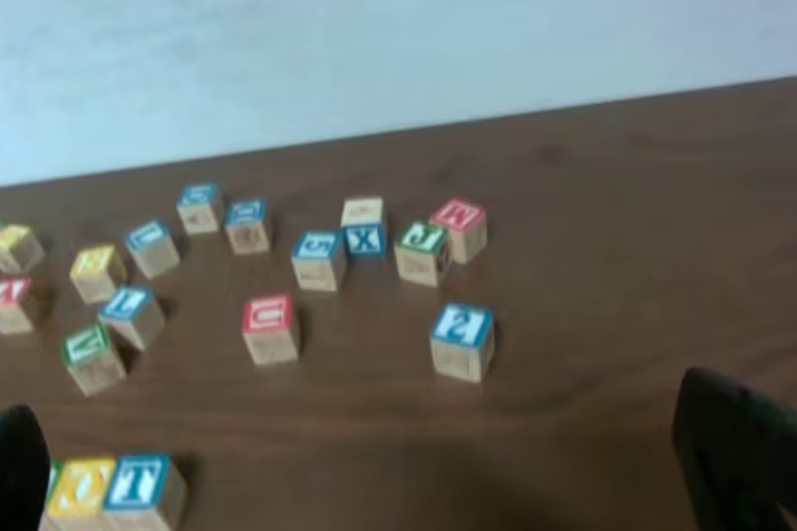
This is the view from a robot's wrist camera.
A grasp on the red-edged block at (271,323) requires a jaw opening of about 34 millimetres.
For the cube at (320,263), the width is 37 millimetres.
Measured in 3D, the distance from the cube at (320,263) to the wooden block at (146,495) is 186 millimetres.
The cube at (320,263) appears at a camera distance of 438 millimetres.
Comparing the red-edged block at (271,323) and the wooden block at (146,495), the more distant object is the red-edged block.
